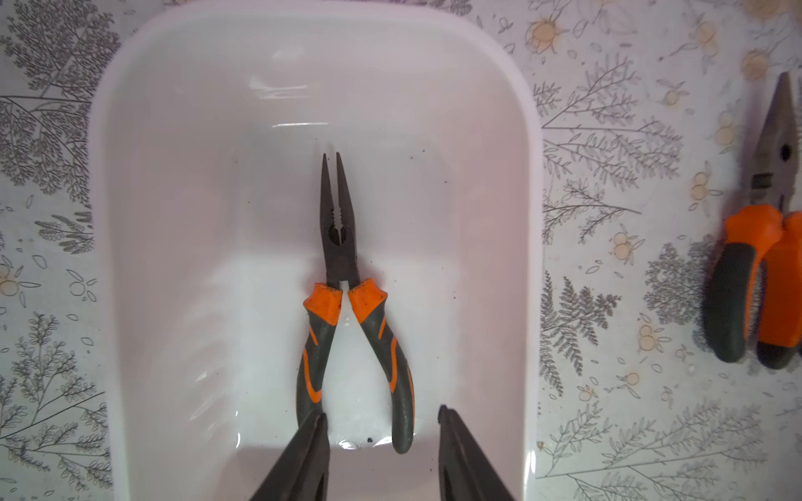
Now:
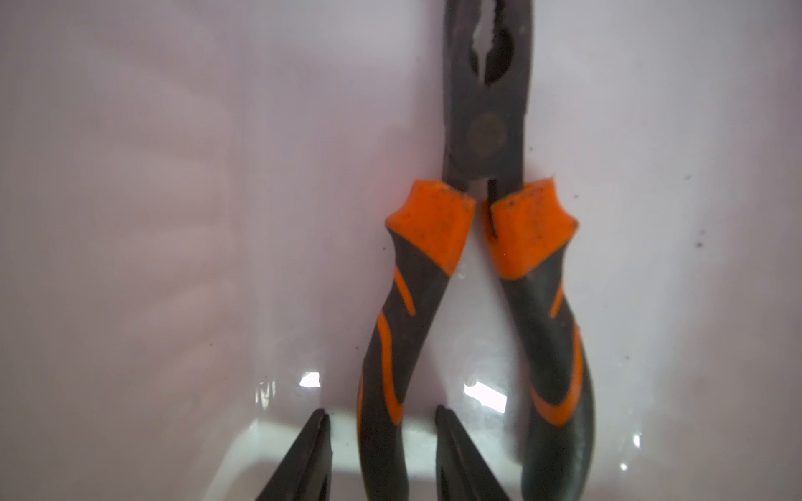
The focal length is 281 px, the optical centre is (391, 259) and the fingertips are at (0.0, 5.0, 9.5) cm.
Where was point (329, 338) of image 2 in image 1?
[274, 374]
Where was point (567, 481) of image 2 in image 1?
[398, 423]
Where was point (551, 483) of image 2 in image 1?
[396, 424]
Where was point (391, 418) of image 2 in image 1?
[311, 399]
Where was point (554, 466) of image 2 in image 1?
[395, 414]
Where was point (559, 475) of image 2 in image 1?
[398, 419]
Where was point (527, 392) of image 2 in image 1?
[382, 381]
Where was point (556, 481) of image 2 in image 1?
[394, 425]
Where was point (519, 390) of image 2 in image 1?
[379, 384]
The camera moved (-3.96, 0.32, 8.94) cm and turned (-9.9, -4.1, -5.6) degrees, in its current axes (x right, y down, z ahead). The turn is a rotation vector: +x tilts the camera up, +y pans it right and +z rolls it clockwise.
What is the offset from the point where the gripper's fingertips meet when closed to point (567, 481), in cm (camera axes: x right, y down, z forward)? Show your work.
Same point in image 1: (398, 423)
Lens distortion: small
With the camera's turn undone = (398, 423) rotated by (9.9, 4.1, 5.6) degrees = (404, 365)
Disparity in x = 404 − 567 = -163 px
Pixels from centre = 404 − 391 = 13 px
Depth = (focal length × move right − pixels from centre × move ahead) ÷ disparity = (281 × (-3.96) − 13 × 8.94) ÷ (-163) = (-1112.76 − 116.22) ÷ (-163) = -1228.98 ÷ (-163) = 7.5 cm
Right of the camera ≈ 4.8 cm
Down from the camera ≈ 5.6 cm
From the fingertips = (right, down, depth) − fingertips = (4.8, 5.6, 7.5) − (0.0, 5.0, 9.5) = (4.8, 0.6, -2.0) cm
Is that point where the fingertips would close? maybe
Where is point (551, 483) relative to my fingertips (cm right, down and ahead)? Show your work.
Same point in image 1: (396, 424)
Lens distortion: small
With the camera's turn undone = (396, 424) rotated by (9.9, 4.1, 5.6) degrees = (402, 365)
Disparity in x = 402 − 551 = -149 px
Pixels from centre = 402 − 391 = 11 px
Depth = (focal length × move right − pixels from centre × move ahead) ÷ disparity = (281 × (-3.96) − 11 × 8.94) ÷ (-149) = (-1112.76 − 98.34) ÷ (-149) = -1211.1 ÷ (-149) = 8.1 cm
Right of the camera ≈ 4.6 cm
Down from the camera ≈ 6.1 cm
From the fingertips = (right, down, depth) − fingertips = (4.6, 6.1, 8.1) − (0.0, 5.0, 9.5) = (4.6, 1.1, -1.4) cm
Is that point where the fingertips would close? maybe
